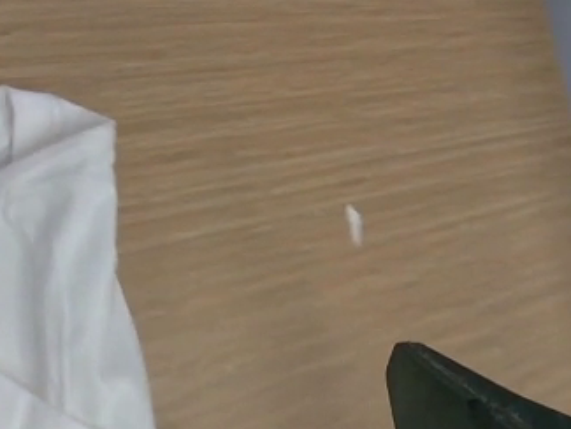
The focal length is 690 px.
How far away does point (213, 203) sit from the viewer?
1.502 ft

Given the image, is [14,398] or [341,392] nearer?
[14,398]

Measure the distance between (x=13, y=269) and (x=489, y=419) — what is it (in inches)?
12.89

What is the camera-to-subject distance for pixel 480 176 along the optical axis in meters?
0.62

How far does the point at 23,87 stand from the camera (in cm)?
39.8

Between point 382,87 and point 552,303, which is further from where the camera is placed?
point 552,303

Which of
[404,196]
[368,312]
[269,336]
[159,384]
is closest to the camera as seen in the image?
[159,384]

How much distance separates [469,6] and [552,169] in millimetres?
168

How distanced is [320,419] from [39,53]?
0.990ft

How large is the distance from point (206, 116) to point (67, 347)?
182 mm

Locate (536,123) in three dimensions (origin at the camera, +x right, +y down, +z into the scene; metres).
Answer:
(0.230, -0.082, 0.674)

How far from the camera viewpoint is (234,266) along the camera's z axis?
458 mm

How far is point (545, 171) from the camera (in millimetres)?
668

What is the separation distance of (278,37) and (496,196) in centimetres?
24.3

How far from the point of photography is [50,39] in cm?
41.4

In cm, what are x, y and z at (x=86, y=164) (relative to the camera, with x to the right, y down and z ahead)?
(-11.7, -3.0, 39.8)

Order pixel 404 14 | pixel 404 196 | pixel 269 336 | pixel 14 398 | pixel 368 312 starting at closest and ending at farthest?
pixel 14 398
pixel 269 336
pixel 368 312
pixel 404 196
pixel 404 14

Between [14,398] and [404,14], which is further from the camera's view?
[404,14]

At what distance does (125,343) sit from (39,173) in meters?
0.11

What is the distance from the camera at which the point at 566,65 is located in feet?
2.44

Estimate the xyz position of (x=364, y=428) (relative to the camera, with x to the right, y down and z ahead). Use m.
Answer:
(0.056, 0.153, 0.495)

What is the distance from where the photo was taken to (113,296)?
391 millimetres

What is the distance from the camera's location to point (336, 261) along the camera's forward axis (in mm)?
509
